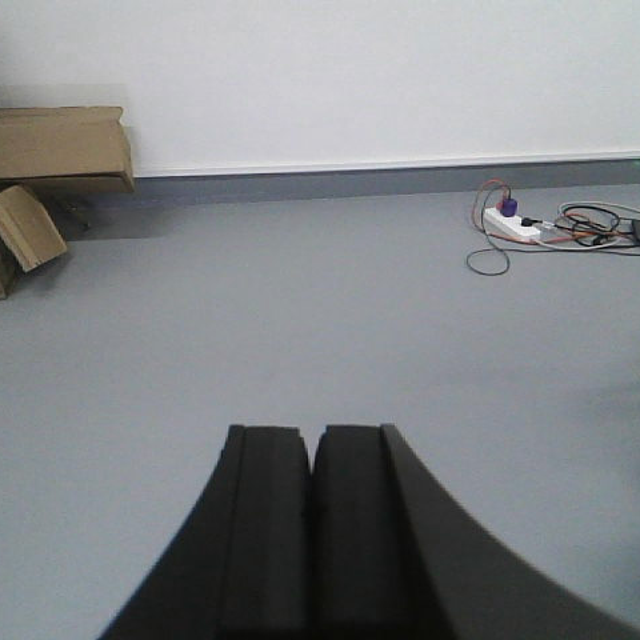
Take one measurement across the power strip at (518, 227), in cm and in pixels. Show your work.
Physical size ≈ 19.9 cm
Edges: (484, 216), (541, 235)
Size in pixels = sqrt((541 - 484)^2 + (235 - 216)^2) = 60 px
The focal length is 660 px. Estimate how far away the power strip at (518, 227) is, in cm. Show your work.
Depth = focal length * physical size / size in pixels = 660 * 19.9 / 60 = 218.9 cm
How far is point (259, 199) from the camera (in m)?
2.371
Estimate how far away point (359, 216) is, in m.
2.285
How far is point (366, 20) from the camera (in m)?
2.075
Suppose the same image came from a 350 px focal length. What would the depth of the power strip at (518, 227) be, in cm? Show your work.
Depth = focal length * physical size / size in pixels = 350 * 19.9 / 60 = 116.1 cm
